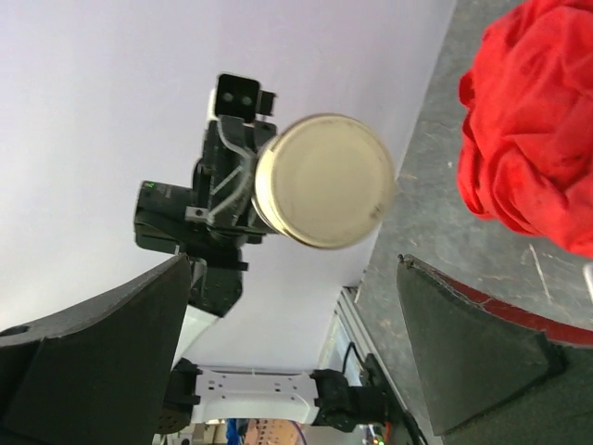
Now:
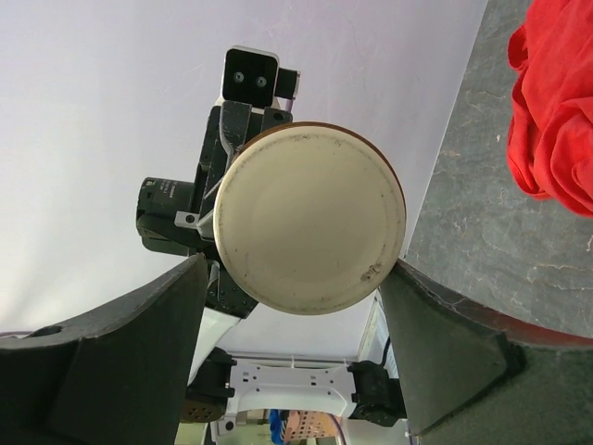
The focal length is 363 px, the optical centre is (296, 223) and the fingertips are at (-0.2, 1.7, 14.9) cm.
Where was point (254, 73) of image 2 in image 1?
[241, 94]
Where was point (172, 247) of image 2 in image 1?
[162, 245]
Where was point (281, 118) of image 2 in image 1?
[268, 129]
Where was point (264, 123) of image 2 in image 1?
[256, 133]
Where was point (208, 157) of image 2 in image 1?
[210, 161]
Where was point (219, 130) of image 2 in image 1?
[220, 138]
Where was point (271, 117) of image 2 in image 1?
[260, 128]
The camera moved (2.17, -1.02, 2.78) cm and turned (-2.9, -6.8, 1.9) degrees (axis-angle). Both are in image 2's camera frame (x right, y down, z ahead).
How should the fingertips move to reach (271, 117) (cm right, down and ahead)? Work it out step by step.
Same point in image 1: (260, 128)
Lens distortion: small
Corrected for the turn = (260, 128) rotated by (2.9, 6.8, -1.9) degrees = (300, 109)
Disparity in x = 300 − 271 = 29 px
Pixels from centre = 300 − 296 = 4 px
Depth = (focal length × move right − pixels from centre × move ahead) / disparity = (363 × 2.17 − 4 × 2.78) / 29 = (787.71 − 11.12) / 29 = 776.59 / 29 = 26.8 cm
Right of the camera = (x − centre x) × depth / focal length = (271 − 296) × 26.8 / 363 = -1.8 cm
Down from the camera = (y − centre y) × depth / focal length = (117 − 223) × 26.8 / 363 = -7.8 cm
Offset = (right, down, depth) − fingertips = (-1.8, -7.8, 26.8) − (-0.2, 1.7, 14.9) = (-1.6, -9.5, 11.9) cm
Between the fingers? no
